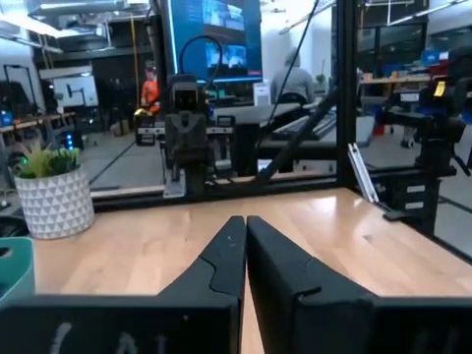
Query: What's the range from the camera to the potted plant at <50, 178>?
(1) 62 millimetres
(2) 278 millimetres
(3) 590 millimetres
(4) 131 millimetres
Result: 3
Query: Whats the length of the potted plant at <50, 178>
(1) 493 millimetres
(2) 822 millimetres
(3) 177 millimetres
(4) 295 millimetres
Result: 3
